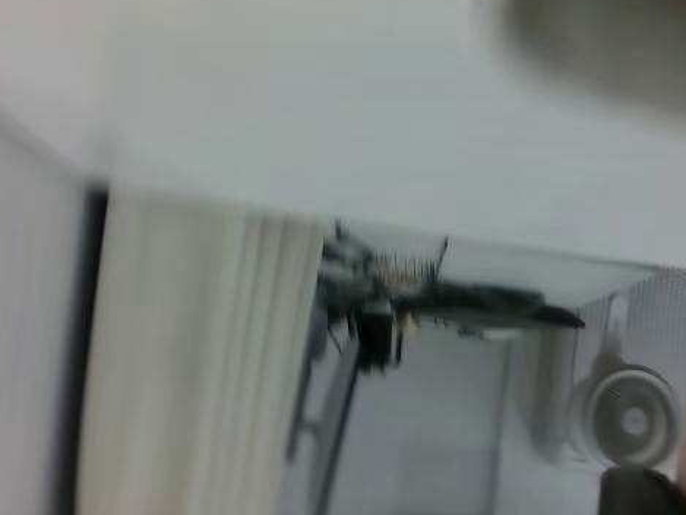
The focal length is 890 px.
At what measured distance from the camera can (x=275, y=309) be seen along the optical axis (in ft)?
2.677

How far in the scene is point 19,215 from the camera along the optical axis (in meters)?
0.609

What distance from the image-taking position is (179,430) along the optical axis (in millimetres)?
792

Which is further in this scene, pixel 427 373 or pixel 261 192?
pixel 427 373

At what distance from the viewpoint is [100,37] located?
0.379 meters

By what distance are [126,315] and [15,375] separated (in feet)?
0.455

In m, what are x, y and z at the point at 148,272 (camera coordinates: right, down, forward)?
(-0.166, 0.013, 0.765)

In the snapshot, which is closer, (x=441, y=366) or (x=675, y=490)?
(x=675, y=490)

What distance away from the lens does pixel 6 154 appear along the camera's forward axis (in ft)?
1.893

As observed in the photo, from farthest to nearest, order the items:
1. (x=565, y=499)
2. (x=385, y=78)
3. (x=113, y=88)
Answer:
1. (x=565, y=499)
2. (x=113, y=88)
3. (x=385, y=78)

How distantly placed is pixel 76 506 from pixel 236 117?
18.24 inches

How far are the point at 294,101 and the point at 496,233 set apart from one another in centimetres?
23.7

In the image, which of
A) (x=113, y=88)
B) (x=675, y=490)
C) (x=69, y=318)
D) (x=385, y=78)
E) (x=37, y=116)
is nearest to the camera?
(x=675, y=490)

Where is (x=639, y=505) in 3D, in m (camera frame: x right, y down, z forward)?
(0.037, 0.031, 0.109)

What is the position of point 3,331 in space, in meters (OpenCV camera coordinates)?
(-0.229, 0.050, 0.607)

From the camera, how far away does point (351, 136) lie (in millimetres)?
453

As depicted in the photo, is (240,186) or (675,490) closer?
(675,490)

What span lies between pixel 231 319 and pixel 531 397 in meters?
1.801

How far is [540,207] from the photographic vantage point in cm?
52.4

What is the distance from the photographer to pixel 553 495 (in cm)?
243.5

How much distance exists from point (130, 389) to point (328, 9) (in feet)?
1.713

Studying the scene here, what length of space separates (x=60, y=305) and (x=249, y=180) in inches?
8.90

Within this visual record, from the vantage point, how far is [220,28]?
34.8 centimetres
